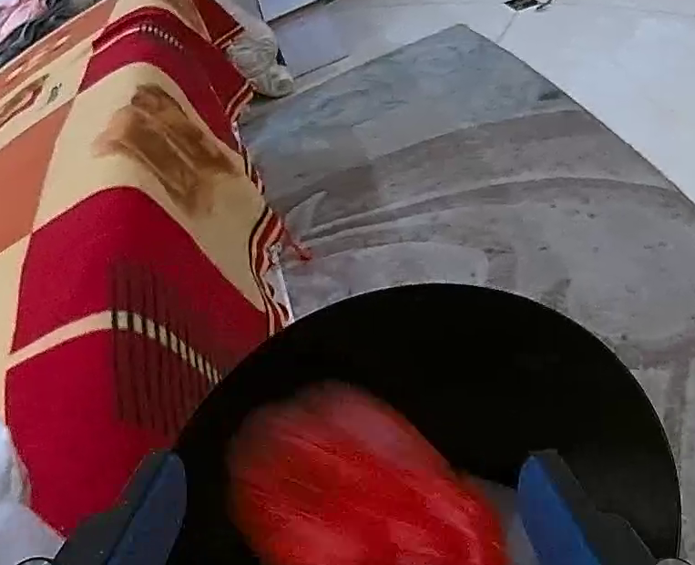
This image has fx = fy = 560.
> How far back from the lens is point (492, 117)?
Approx. 106.5 centimeters
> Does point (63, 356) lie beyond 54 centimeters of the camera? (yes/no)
No
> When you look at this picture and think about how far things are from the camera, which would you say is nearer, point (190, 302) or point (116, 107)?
Point (190, 302)
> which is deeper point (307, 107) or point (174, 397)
Point (307, 107)
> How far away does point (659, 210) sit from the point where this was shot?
Approx. 79.1 centimeters
